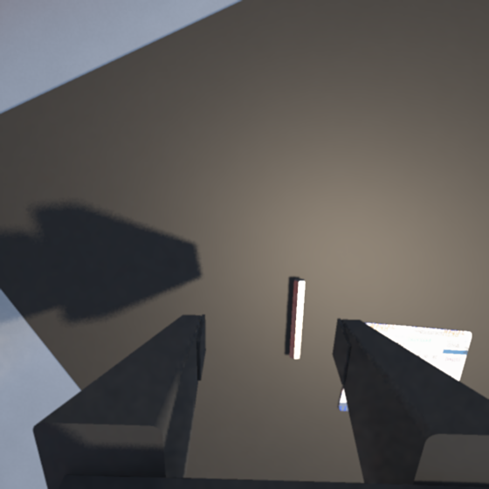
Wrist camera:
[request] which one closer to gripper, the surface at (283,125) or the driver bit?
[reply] It's the driver bit that's closer.
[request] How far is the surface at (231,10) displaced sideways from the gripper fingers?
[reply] Something like 1.5 cm left.
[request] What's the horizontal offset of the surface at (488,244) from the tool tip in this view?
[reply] 13.9 cm right, more or less.
